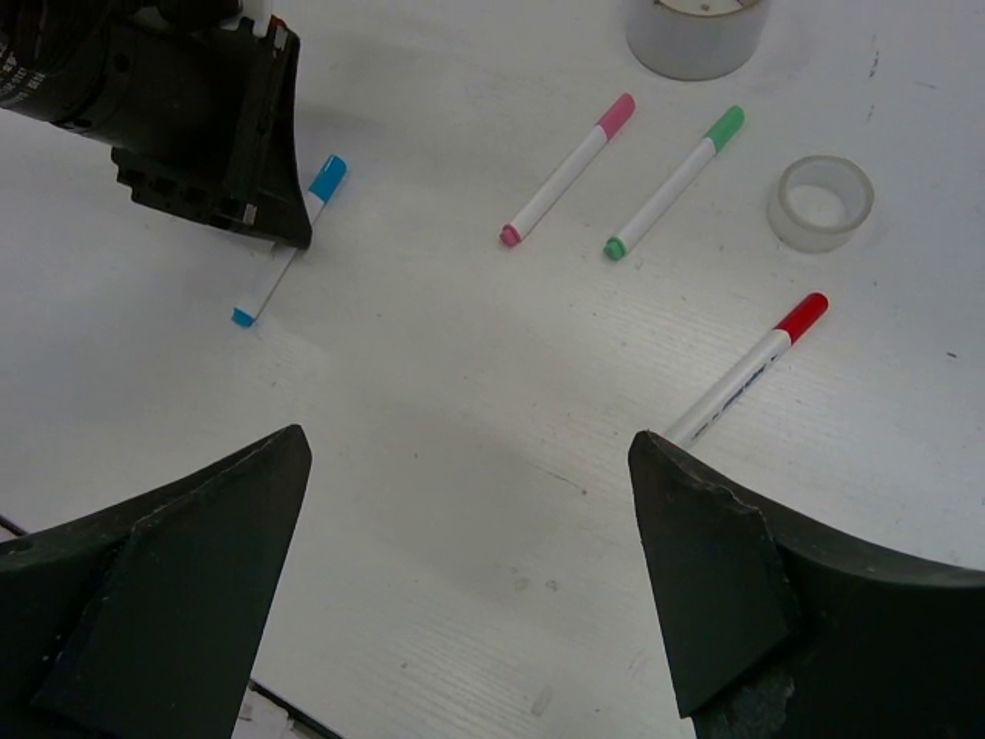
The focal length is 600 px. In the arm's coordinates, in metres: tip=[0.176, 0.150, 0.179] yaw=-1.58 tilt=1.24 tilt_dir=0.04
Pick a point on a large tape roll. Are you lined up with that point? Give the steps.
Large tape roll: pixel (694, 39)
Spot straight below the gripper: (524, 525)
Offset right in the image ≈ 0.106 m
Offset up in the image ≈ 0.273 m
Image right, in the arm's axes = (cos(yaw), sin(yaw)) = (cos(-1.58), sin(-1.58)) = (-0.009, -1.000)
Image up, in the arm's axes = (-sin(yaw), cos(yaw)) = (1.000, -0.009)
Move = offset right · image right + offset up · image up = 0.106 · (-0.009, -1.000) + 0.273 · (1.000, -0.009) = (0.272, -0.108) m
Goal = tip + move = (0.176, 0.150) + (0.272, -0.108) = (0.448, 0.042) m
Distance to move = √(0.272² + (-0.108)²) = 0.293 m
Lined up (within 0.02 m)? 0.293 ≥ 0.02, so no
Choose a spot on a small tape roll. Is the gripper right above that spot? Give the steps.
Small tape roll: pixel (821, 200)
Spot straight below the gripper: (524, 525)
Offset right in the image ≈ 0.171 m
Offset up in the image ≈ 0.178 m
Image right, in the arm's axes = (cos(yaw), sin(yaw)) = (cos(-1.58), sin(-1.58)) = (-0.009, -1.000)
Image up, in the arm's axes = (-sin(yaw), cos(yaw)) = (1.000, -0.009)
Move = offset right · image right + offset up · image up = 0.171 · (-0.009, -1.000) + 0.178 · (1.000, -0.009) = (0.176, -0.173) m
Goal = tip + move = (0.176, 0.150) + (0.176, -0.173) = (0.352, -0.023) m
Distance to move = √(0.176² + (-0.173)²) = 0.247 m
Lined up (within 0.02 m)? 0.247 ≥ 0.02, so no
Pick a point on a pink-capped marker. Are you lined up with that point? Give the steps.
Pink-capped marker: pixel (567, 168)
Spot straight below the gripper: (524, 525)
Offset right in the image ≈ 0.029 m
Offset up in the image ≈ 0.205 m
Image right, in the arm's axes = (cos(yaw), sin(yaw)) = (cos(-1.58), sin(-1.58)) = (-0.009, -1.000)
Image up, in the arm's axes = (-sin(yaw), cos(yaw)) = (1.000, -0.009)
Move = offset right · image right + offset up · image up = 0.029 · (-0.009, -1.000) + 0.205 · (1.000, -0.009) = (0.205, -0.031) m
Goal = tip + move = (0.176, 0.150) + (0.205, -0.031) = (0.381, 0.119) m
Distance to move = √(0.205² + (-0.031)²) = 0.207 m
Lined up (within 0.02 m)? 0.207 ≥ 0.02, so no
